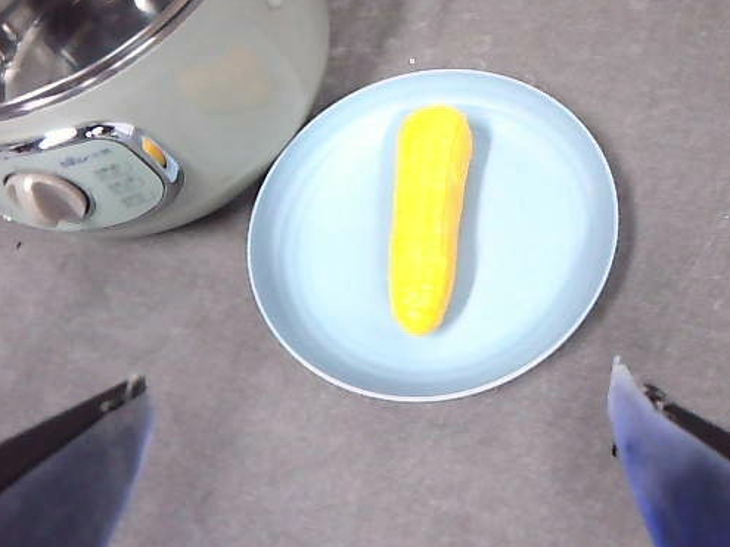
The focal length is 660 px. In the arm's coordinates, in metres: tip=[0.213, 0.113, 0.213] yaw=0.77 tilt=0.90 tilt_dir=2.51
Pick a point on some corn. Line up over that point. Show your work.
Corn: at (435, 142)
Where the gripper would land: (473, 532)
Offset right in the picture ~ -0.004 m
Offset up in the picture ~ 0.191 m
Picture right, in the arm's axes = (cos(yaw), sin(yaw)) = (cos(0.77), sin(0.77)) = (0.718, 0.696)
Picture up, in the arm's axes = (-sin(yaw), cos(yaw)) = (-0.696, 0.718)
Move = offset right * picture right + offset up * picture up = -0.004 * (0.718, 0.696) + 0.191 * (-0.696, 0.718) = (-0.136, 0.134) m
Goal = tip + move = (0.213, 0.113) + (-0.136, 0.134) = (0.077, 0.247) m
Distance to move = sqrt((-0.136)**2 + 0.134**2) = 0.191 m
Lined up before the move (within 0.02 m)? 0.191 >= 0.02, so no
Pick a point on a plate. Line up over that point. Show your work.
Plate: at (540, 208)
Where the gripper would land: (473, 532)
Offset right in the picture ~ 0.048 m
Offset up in the picture ~ 0.164 m
Picture right, in the arm's axes = (cos(yaw), sin(yaw)) = (cos(0.77), sin(0.77)) = (0.718, 0.696)
Picture up, in the arm's axes = (-sin(yaw), cos(yaw)) = (-0.696, 0.718)
Move = offset right * picture right + offset up * picture up = 0.048 * (0.718, 0.696) + 0.164 * (-0.696, 0.718) = (-0.080, 0.151) m
Goal = tip + move = (0.213, 0.113) + (-0.080, 0.151) = (0.133, 0.264) m
Distance to move = sqrt((-0.080)**2 + 0.151**2) = 0.171 m
Lined up before the move (within 0.02 m)? 0.171 >= 0.02, so no
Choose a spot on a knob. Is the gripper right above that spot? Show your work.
Knob: at (47, 201)
Where the gripper would land: (473, 532)
Offset right in the picture ~ -0.200 m
Offset up in the picture ~ 0.152 m
Picture right, in the arm's axes = (cos(yaw), sin(yaw)) = (cos(0.77), sin(0.77)) = (0.718, 0.696)
Picture up, in the arm's axes = (-sin(yaw), cos(yaw)) = (-0.696, 0.718)
Move = offset right * picture right + offset up * picture up = -0.200 * (0.718, 0.696) + 0.152 * (-0.696, 0.718) = (-0.249, -0.030) m
Goal = tip + move = (0.213, 0.113) + (-0.249, -0.030) = (-0.036, 0.083) m
Distance to move = sqrt((-0.249)**2 + (-0.030)**2) = 0.251 m
Lined up (within 0.02 m)? 0.251 >= 0.02, so no
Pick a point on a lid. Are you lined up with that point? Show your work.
Lid: at (25, 14)
Where the gripper would land: (473, 532)
Offset right in the picture ~ -0.261 m
Offset up in the picture ~ 0.309 m
Picture right, in the arm's axes = (cos(yaw), sin(yaw)) = (cos(0.77), sin(0.77)) = (0.718, 0.696)
Picture up, in the arm's axes = (-sin(yaw), cos(yaw)) = (-0.696, 0.718)
Move = offset right * picture right + offset up * picture up = -0.261 * (0.718, 0.696) + 0.309 * (-0.696, 0.718) = (-0.402, 0.040) m
Goal = tip + move = (0.213, 0.113) + (-0.402, 0.040) = (-0.189, 0.153) m
Distance to move = sqrt((-0.402)**2 + 0.040**2) = 0.404 m
Lined up (within 0.02 m)? 0.404 >= 0.02, so no
